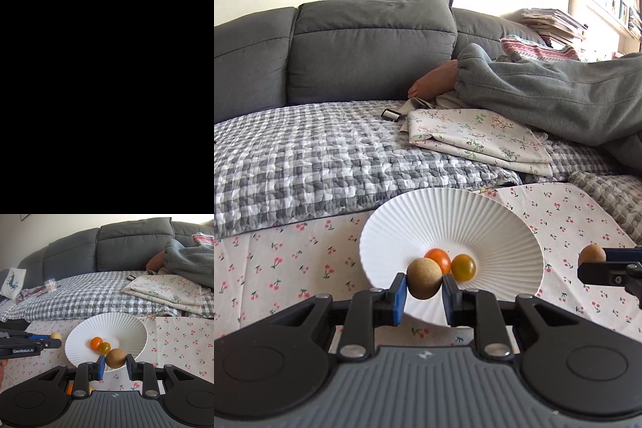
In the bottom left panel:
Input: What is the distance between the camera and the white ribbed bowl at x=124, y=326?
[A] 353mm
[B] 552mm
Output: [A] 353mm
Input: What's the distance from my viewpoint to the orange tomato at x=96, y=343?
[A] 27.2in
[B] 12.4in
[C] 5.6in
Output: [B] 12.4in
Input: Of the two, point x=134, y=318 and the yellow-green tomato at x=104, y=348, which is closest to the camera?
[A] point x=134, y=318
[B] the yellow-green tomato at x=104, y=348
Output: [B] the yellow-green tomato at x=104, y=348
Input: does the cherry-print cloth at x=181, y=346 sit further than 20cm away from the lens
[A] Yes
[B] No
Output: [A] Yes
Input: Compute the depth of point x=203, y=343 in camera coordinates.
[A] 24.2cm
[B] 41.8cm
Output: [A] 24.2cm
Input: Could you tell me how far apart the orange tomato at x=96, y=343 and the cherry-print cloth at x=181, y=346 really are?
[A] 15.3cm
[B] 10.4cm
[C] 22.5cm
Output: [C] 22.5cm
